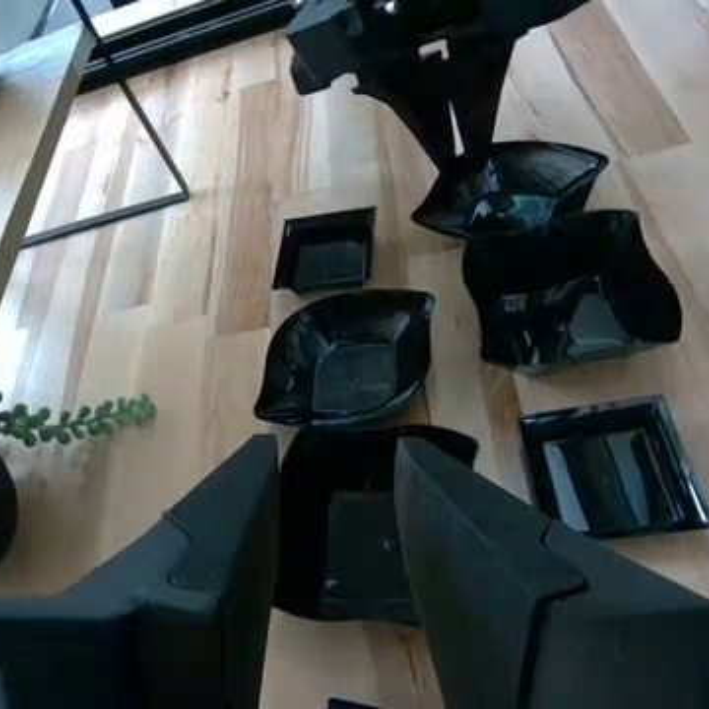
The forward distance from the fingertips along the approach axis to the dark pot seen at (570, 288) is 254 millimetres.
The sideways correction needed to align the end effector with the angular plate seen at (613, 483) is 136 millimetres right.
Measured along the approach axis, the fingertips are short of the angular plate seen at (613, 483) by 155 millimetres.
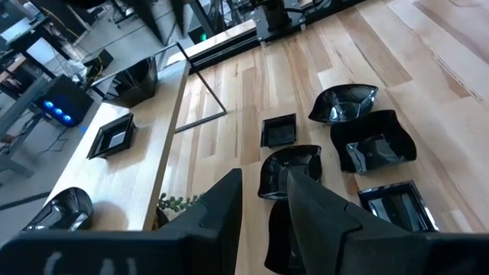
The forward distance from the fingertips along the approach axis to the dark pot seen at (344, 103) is 306 millimetres.
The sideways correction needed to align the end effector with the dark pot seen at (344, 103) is 150 millimetres right.
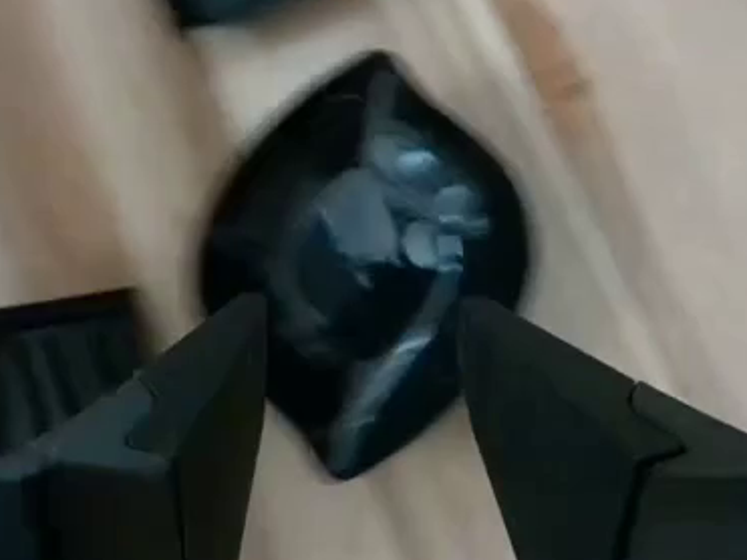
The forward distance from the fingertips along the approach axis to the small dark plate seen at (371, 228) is 67 millimetres.
